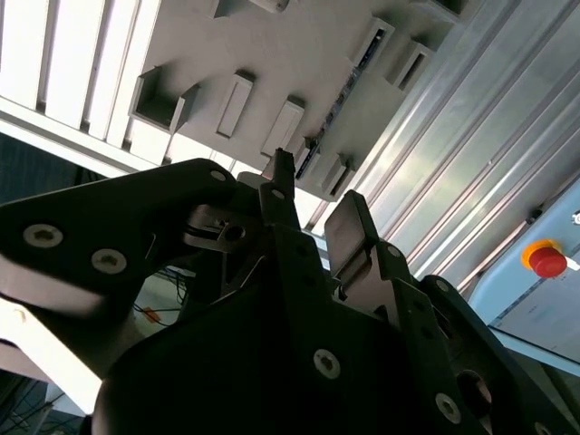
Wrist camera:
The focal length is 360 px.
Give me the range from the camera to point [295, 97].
305 millimeters.
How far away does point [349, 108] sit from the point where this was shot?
309 millimeters.
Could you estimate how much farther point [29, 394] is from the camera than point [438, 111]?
1583 millimeters.
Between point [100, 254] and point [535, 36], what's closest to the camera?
Point [100, 254].
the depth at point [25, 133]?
336 millimeters.
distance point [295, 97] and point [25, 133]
258 millimeters.
